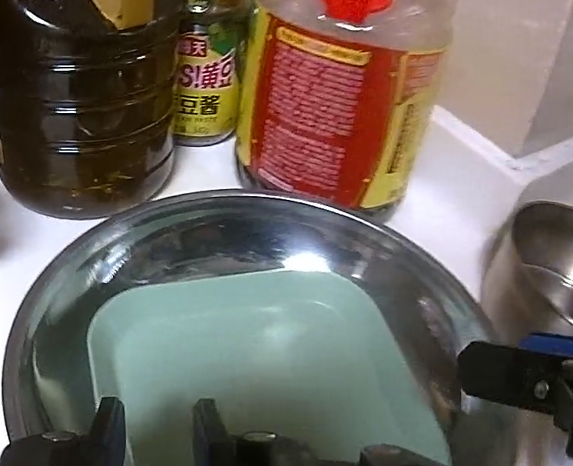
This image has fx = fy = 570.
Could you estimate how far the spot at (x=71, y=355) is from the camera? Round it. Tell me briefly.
The estimated depth of the spot at (x=71, y=355) from the camera is 0.22 m.
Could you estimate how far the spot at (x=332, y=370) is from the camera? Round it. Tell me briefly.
The estimated depth of the spot at (x=332, y=370) from the camera is 0.26 m.
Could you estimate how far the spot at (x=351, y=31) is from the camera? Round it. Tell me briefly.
The estimated depth of the spot at (x=351, y=31) from the camera is 0.26 m.
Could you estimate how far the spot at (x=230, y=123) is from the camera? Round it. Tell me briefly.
The estimated depth of the spot at (x=230, y=123) from the camera is 0.39 m.
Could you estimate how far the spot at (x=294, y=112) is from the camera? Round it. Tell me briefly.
The estimated depth of the spot at (x=294, y=112) from the camera is 0.30 m.
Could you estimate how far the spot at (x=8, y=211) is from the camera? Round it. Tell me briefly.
The estimated depth of the spot at (x=8, y=211) from the camera is 0.31 m.
